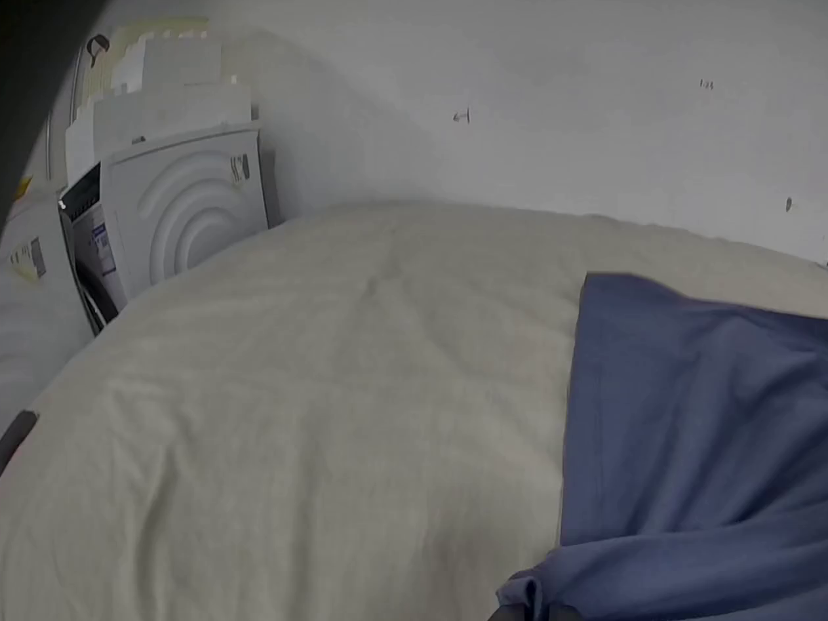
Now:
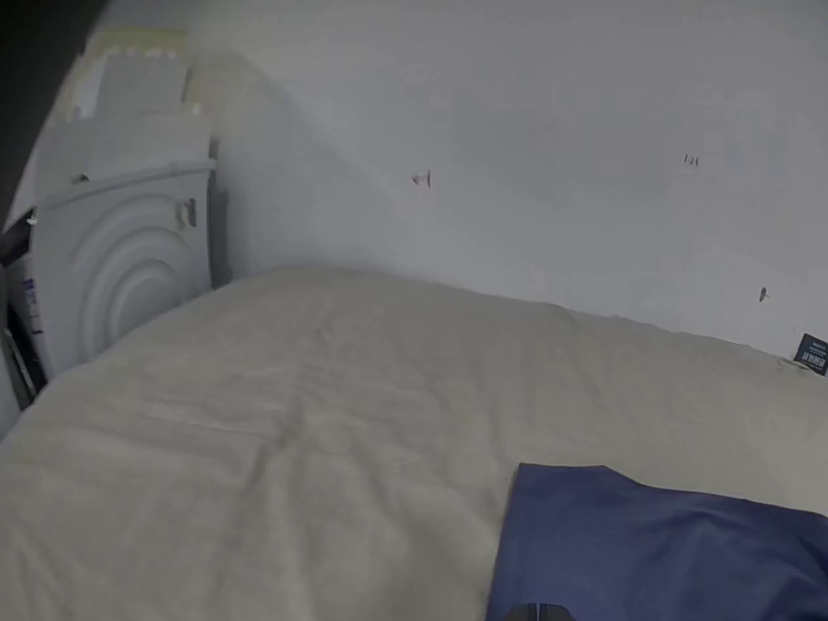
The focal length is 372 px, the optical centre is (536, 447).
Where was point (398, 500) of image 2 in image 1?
[519, 290]
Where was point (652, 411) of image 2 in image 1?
[708, 269]
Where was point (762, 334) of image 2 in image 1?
[793, 242]
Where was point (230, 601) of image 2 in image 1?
[372, 346]
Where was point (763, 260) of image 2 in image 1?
[786, 173]
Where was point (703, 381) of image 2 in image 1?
[746, 263]
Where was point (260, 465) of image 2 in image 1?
[381, 282]
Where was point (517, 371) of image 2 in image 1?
[586, 241]
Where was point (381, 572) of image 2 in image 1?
[518, 321]
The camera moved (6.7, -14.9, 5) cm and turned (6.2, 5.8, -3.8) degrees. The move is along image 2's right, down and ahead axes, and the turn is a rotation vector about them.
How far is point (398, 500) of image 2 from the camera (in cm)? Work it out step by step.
Match in image 1: (519, 290)
Lens distortion: too large to triangulate
Depth: about 27.4 cm
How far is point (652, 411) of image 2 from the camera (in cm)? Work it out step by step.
Match in image 1: (708, 269)
Lens distortion: too large to triangulate
Depth: about 48.4 cm
